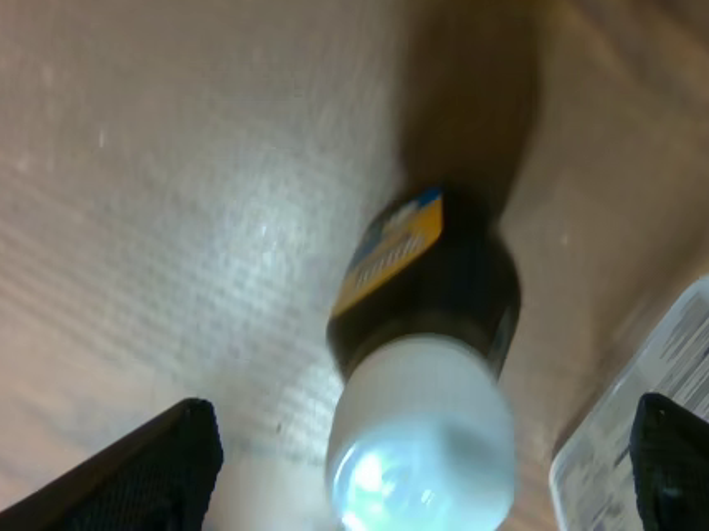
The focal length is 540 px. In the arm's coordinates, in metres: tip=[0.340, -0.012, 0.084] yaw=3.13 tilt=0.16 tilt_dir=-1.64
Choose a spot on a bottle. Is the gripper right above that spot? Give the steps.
Bottle: at (425, 315)
Where the gripper would land: (407, 424)
Gap right in the picture ≈ 0.004 m
Gap up in the picture ≈ 0.014 m
Picture right, in the arm's axes = (cos(yaw), sin(yaw)) = (cos(3.13), sin(3.13)) = (-1.000, 0.012)
Picture up, in the arm's axes = (-sin(yaw), cos(yaw)) = (-0.012, -1.000)
Move = gap right * picture right + gap up * picture up = 0.004 * (-1.000, 0.012) + 0.014 * (-0.012, -1.000) = (-0.004, -0.014) m
New position = tip + move = (0.340, -0.012) + (-0.004, -0.014) = (0.336, -0.026) m
Length of the move = sqrt((-0.004)^2 + (-0.014)^2) = 0.015 m
Lined up (within 0.02 m)? 0.015 < 0.02, so yes
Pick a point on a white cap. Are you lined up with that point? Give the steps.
White cap: at (420, 445)
Where the gripper would land: (407, 424)
Gap right in the picture ≈ 0.002 m
Gap up in the picture ≈ 0.009 m, after correcting for the viewing angle (in raw pixels, the point is below the landing spot)
Picture right, in the arm's axes = (cos(yaw), sin(yaw)) = (cos(3.13), sin(3.13)) = (-1.000, 0.012)
Picture up, in the arm's axes = (-sin(yaw), cos(yaw)) = (-0.012, -1.000)
Move = gap right * picture right + gap up * picture up = 0.002 * (-1.000, 0.012) + 0.009 * (-0.012, -1.000) = (-0.002, -0.009) m
New position = tip + move = (0.340, -0.012) + (-0.002, -0.009) = (0.338, -0.021) m
Length of the move = sqrt((-0.002)^2 + (-0.009)^2) = 0.009 m
Lined up (within 0.02 m)? 0.009 < 0.02, so yes
